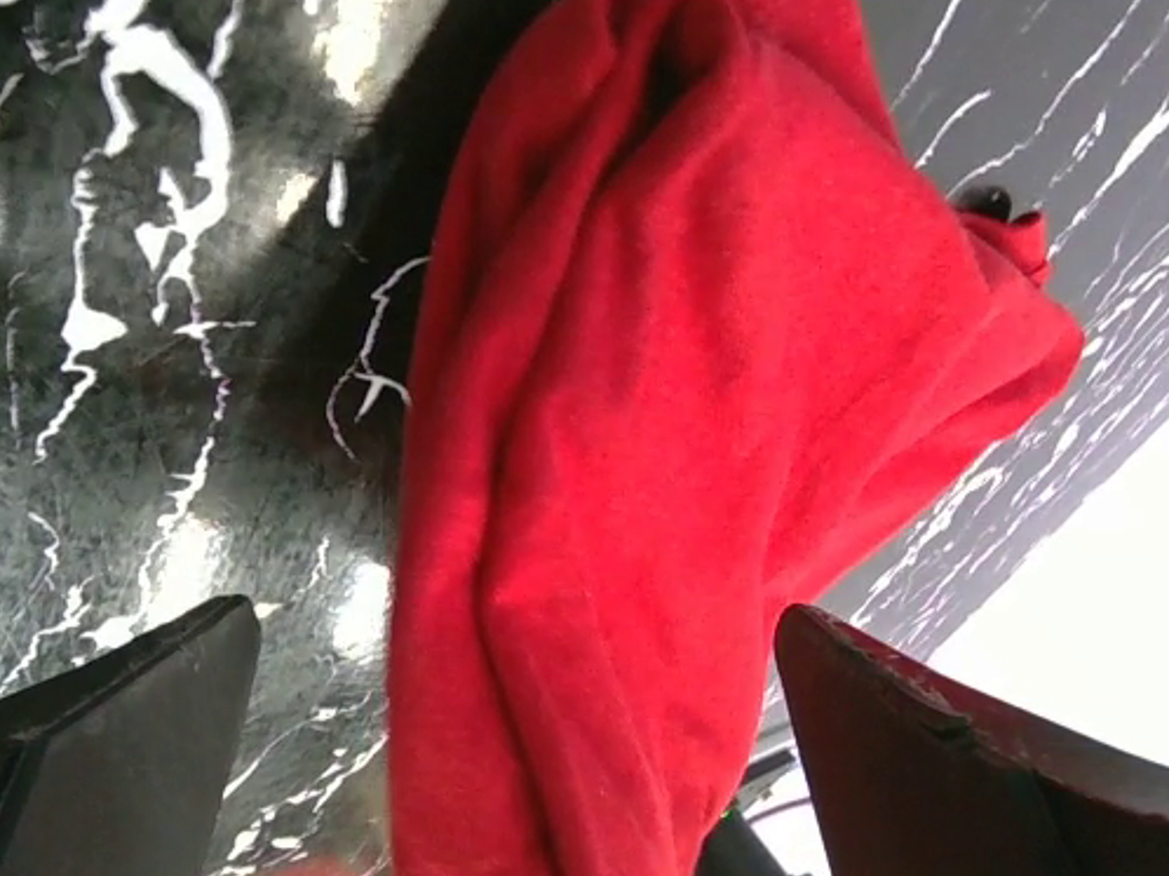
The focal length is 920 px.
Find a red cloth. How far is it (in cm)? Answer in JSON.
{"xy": [719, 344], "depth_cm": 14.4}
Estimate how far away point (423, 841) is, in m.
0.147
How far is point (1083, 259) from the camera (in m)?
0.317
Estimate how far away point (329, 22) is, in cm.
11.6
